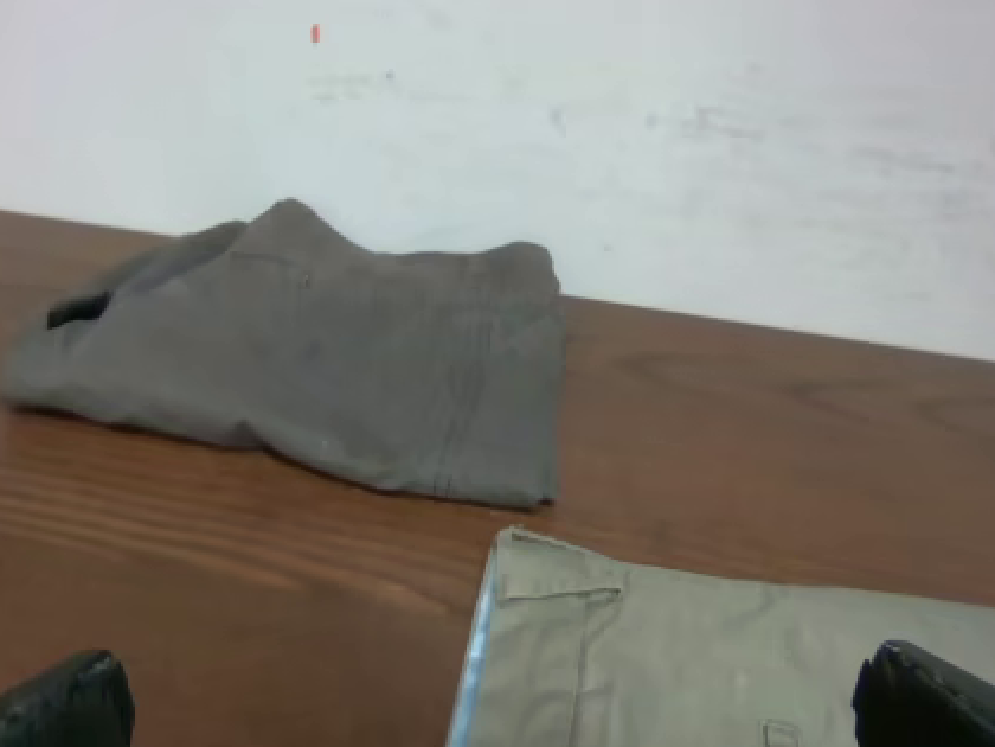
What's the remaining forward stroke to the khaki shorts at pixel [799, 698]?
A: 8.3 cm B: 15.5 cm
B

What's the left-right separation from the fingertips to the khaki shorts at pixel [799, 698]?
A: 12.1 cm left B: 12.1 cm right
B

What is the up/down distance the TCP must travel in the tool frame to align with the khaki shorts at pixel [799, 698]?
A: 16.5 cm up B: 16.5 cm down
B

